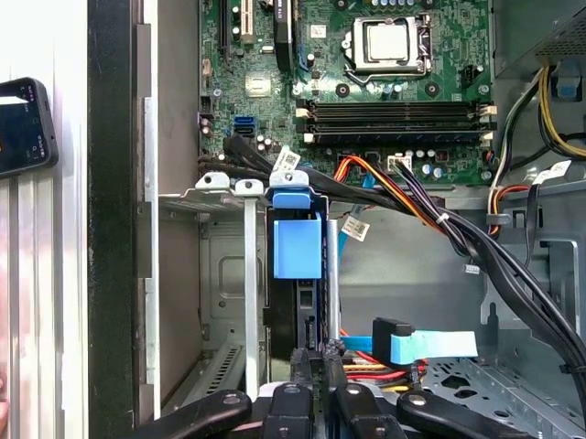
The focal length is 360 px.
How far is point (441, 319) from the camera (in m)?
0.316
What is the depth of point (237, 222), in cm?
31.5
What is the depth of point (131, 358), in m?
0.144
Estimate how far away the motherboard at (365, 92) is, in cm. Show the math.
Actual span ≈ 24.4 cm
Endpoints: (200, 92), (491, 92)
Span in pixels = 491 - 200 = 291 px
Depth = focal length · actual span / span in pixels = 360 · 24.4 / 291 = 30.2 cm
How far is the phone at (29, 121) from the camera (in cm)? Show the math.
Actual span ≈ 8.1 cm
Endpoints: (29, 78), (29, 170)
Span in pixels = 170 - 78 = 92 px
Depth = focal length · actual span / span in pixels = 360 · 8.1 / 92 = 31.7 cm
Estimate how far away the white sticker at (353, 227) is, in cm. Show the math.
Actual span ≈ 1.7 cm
Endpoints: (344, 223), (365, 233)
Span in pixels = √((365 - 344)² + (233 - 223)²) = 23 px
Depth = focal length · actual span / span in pixels = 360 · 1.7 / 23 = 26.6 cm
